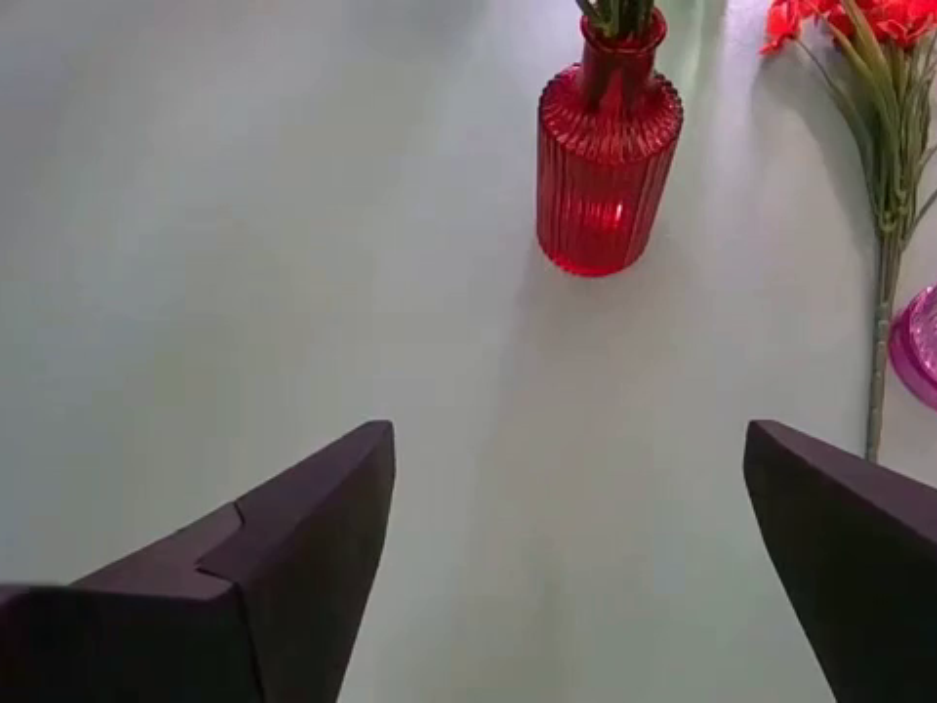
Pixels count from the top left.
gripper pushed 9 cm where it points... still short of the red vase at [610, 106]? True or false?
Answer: true
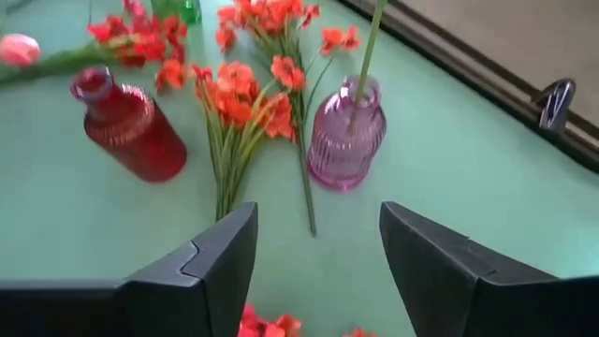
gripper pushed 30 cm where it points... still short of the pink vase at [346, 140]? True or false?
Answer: false
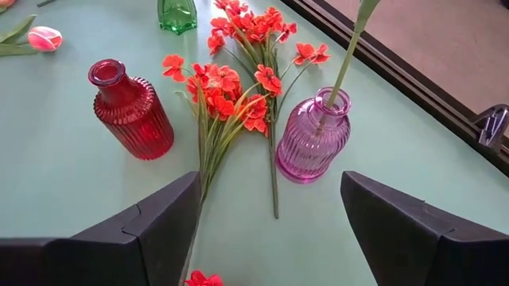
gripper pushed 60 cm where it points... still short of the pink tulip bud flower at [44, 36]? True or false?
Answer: false
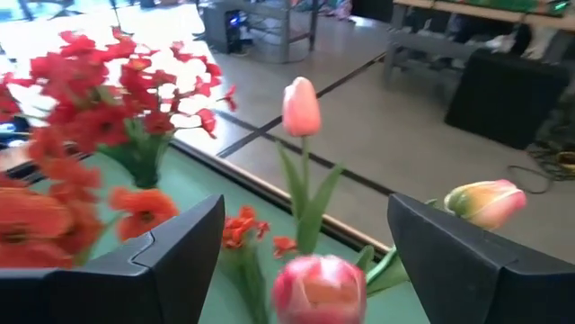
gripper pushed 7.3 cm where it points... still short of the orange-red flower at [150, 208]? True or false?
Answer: false
